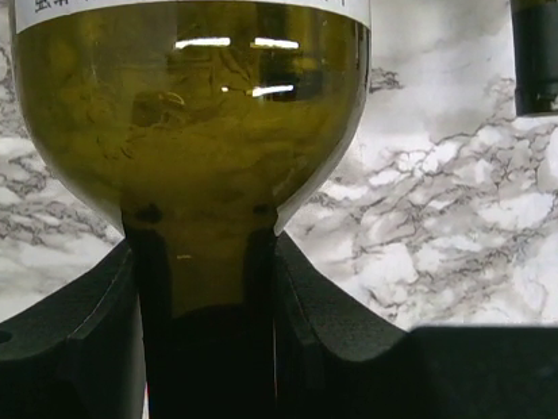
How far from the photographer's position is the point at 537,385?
0.034 meters

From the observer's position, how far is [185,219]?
0.096m

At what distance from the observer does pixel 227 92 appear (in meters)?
0.082

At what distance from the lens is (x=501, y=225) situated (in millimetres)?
394

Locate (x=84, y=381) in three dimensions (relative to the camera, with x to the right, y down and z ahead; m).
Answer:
(-0.027, 0.024, 0.073)

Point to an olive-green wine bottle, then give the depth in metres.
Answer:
[191,112], 0.082 metres

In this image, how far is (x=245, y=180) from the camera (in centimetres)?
9.1

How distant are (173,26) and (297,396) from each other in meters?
0.058

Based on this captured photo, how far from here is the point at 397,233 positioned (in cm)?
35.1

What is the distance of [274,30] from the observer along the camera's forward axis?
8.2 centimetres

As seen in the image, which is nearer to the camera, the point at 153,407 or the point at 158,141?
the point at 158,141

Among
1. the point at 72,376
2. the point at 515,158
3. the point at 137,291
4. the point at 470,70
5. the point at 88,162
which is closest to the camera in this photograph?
the point at 72,376

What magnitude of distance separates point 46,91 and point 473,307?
35.8cm

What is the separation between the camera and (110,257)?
4.61 inches

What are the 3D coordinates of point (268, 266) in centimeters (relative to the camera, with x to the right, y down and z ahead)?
(-0.2, 1.2, 11.3)

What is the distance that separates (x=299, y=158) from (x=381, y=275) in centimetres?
26.4
